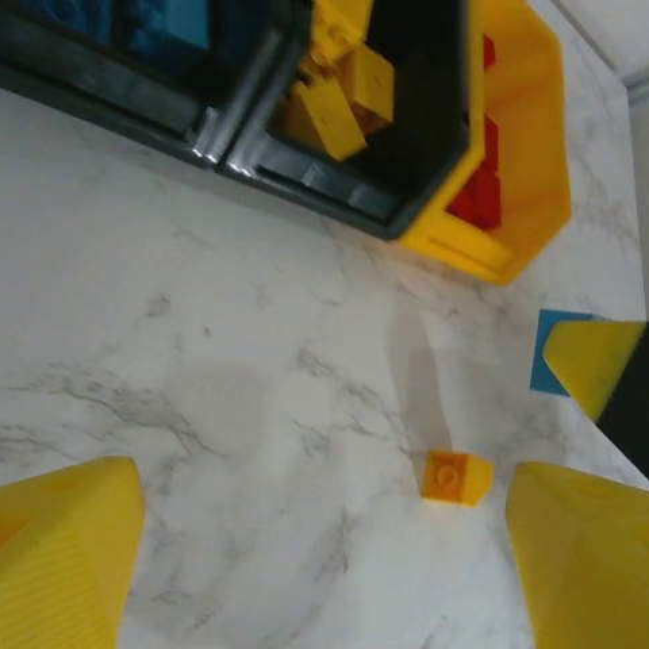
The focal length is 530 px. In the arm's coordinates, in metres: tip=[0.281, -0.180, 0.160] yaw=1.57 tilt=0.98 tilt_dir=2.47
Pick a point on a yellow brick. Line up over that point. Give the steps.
Yellow brick: at (319, 121)
Where the gripper would land: (64, 452)
Offset right in the image ≈ 0.096 m
Offset up in the image ≈ 0.164 m
Image right, in the arm's axes = (cos(yaw), sin(yaw)) = (cos(1.57), sin(1.57)) = (0.001, 1.000)
Image up, in the arm's axes = (-sin(yaw), cos(yaw)) = (-1.000, 0.001)
Move = offset right * image right + offset up * image up = 0.096 * (0.001, 1.000) + 0.164 * (-1.000, 0.001) = (-0.164, 0.096) m
Target = tip + move = (0.281, -0.180) + (-0.164, 0.096) = (0.117, -0.084) m
Length of the move = sqrt((-0.164)^2 + 0.096^2) = 0.190 m
Lined up before moving (within 0.02 m)? 0.190 >= 0.02, so no
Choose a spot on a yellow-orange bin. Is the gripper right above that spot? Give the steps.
Yellow-orange bin: at (518, 93)
Where the gripper would land: (64, 452)
Offset right in the image ≈ 0.276 m
Offset up in the image ≈ 0.255 m
Image right, in the arm's axes = (cos(yaw), sin(yaw)) = (cos(1.57), sin(1.57)) = (0.001, 1.000)
Image up, in the arm's axes = (-sin(yaw), cos(yaw)) = (-1.000, 0.001)
Move = offset right * image right + offset up * image up = 0.276 * (0.001, 1.000) + 0.255 * (-1.000, 0.001) = (-0.255, 0.276) m
Target = tip + move = (0.281, -0.180) + (-0.255, 0.276) = (0.026, 0.096) m
Length of the move = sqrt((-0.255)^2 + 0.276^2) = 0.376 m
Lined up (within 0.02 m)? 0.376 >= 0.02, so no
